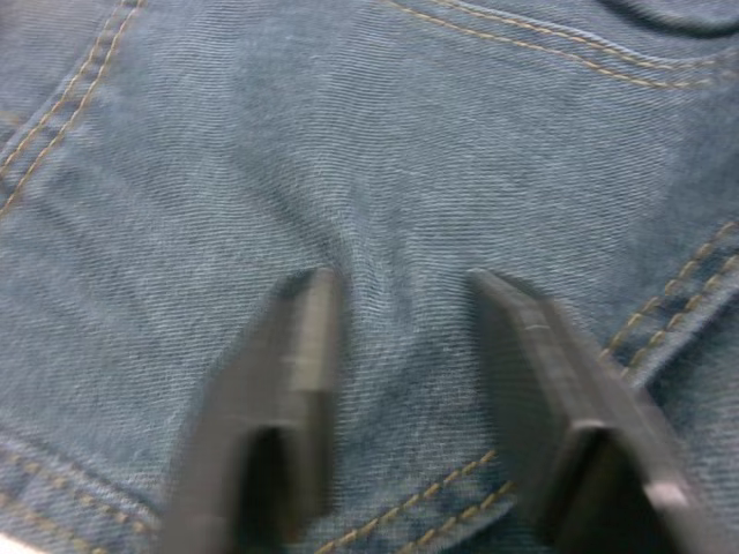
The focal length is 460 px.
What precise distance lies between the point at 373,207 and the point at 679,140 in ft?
0.255

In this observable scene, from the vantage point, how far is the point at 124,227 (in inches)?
4.21

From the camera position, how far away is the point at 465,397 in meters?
0.090

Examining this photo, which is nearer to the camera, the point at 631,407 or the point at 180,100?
the point at 631,407

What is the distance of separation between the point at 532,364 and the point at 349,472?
1.62 inches

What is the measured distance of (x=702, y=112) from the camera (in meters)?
0.114

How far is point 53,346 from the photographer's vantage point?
9.6 centimetres

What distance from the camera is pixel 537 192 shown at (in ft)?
0.358

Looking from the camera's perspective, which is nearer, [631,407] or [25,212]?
[631,407]

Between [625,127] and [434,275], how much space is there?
64 mm

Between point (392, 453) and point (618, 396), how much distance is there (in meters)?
0.043

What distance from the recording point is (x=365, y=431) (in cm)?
8.8

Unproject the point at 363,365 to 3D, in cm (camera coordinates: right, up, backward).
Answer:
(-0.1, -1.8, -9.1)

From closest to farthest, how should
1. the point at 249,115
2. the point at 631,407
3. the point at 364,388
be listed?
the point at 631,407 < the point at 364,388 < the point at 249,115

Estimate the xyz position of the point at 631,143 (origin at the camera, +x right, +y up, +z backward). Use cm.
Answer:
(6.5, 3.2, -11.3)

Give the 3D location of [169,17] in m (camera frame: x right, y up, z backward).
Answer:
(-0.057, 0.074, -0.131)

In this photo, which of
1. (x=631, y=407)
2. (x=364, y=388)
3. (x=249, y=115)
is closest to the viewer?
(x=631, y=407)

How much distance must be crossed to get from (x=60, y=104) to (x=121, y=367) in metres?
0.076

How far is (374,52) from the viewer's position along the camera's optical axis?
12.4 cm

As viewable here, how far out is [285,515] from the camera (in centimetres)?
6.3

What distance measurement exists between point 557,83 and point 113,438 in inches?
5.22

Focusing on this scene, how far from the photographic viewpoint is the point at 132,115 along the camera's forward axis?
0.120m

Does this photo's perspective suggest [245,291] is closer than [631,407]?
No
